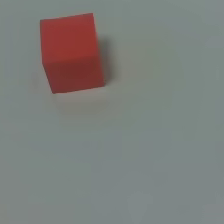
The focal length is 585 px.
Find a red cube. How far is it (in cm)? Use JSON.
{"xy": [70, 52], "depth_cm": 39.1}
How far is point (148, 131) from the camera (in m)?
0.393
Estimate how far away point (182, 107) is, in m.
0.401
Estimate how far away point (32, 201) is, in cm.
37.3
